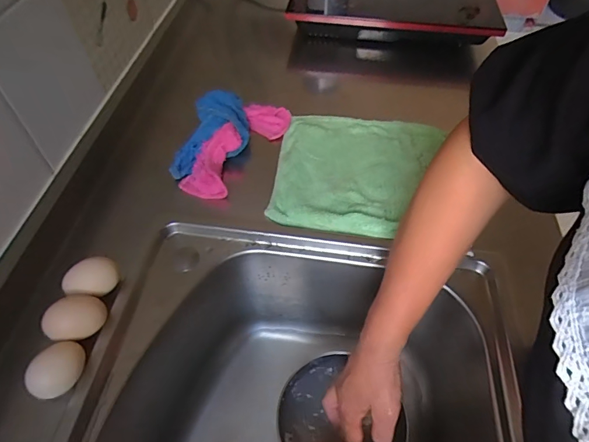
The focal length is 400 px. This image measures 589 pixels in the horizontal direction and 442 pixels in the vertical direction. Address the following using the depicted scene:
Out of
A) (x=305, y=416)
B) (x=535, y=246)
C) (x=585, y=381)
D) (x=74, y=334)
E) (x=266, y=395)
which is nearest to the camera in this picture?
(x=585, y=381)

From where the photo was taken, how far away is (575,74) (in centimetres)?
22.6

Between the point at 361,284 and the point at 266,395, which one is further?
the point at 266,395

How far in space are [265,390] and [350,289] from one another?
187 millimetres

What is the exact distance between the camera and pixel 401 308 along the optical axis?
380 mm

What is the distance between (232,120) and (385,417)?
0.401 metres

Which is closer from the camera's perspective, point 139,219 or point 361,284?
point 361,284

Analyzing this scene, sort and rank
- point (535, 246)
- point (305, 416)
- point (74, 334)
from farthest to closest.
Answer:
point (535, 246)
point (305, 416)
point (74, 334)

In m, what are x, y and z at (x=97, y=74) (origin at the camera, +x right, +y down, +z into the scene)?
(-0.249, -0.185, 0.503)

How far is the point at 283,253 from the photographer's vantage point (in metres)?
0.466

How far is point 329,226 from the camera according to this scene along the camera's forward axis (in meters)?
0.474

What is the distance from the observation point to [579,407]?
18.2 cm

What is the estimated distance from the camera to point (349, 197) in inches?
19.89

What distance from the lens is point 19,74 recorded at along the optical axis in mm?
435

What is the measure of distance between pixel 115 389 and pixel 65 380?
42 millimetres

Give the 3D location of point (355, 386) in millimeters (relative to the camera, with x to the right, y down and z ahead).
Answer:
(63, 172, 414)

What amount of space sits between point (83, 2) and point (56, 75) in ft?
0.311

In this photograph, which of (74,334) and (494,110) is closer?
(494,110)

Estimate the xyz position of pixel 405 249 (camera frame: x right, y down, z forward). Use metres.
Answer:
(0.102, 0.026, 0.365)

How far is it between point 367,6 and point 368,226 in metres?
0.447

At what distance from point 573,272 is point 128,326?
37.8cm

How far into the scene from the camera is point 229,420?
52.0cm

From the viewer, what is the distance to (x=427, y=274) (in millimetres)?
365
